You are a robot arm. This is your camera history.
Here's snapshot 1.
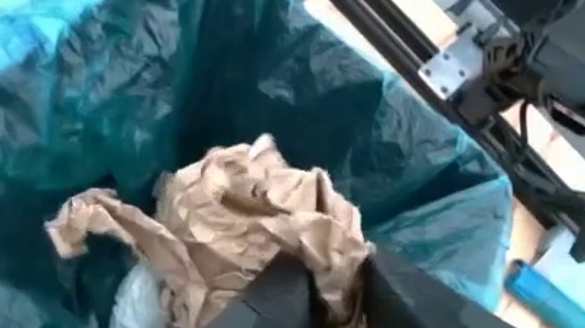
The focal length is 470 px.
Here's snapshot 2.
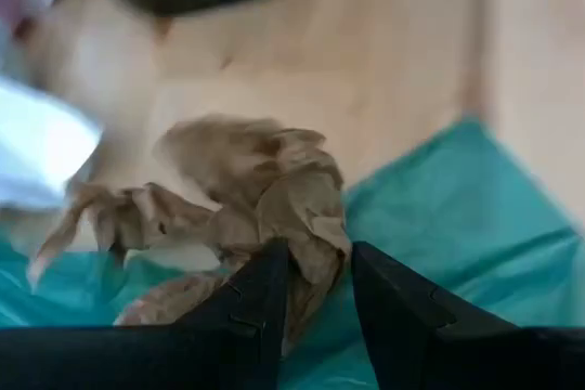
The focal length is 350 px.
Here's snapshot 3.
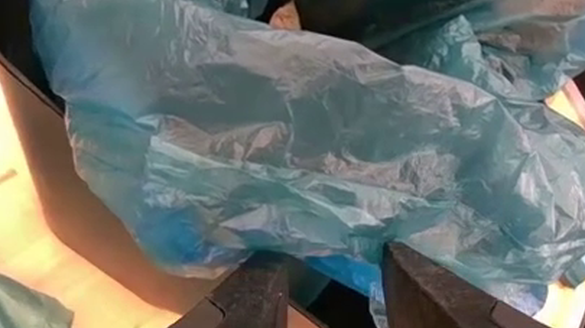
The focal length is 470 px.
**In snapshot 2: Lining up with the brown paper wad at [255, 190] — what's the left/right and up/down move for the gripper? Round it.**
Correction is 2 cm to the left and 2 cm up.

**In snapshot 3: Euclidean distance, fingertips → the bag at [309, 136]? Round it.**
3 cm.

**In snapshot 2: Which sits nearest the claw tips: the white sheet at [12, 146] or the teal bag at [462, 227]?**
The teal bag is the nearer one.

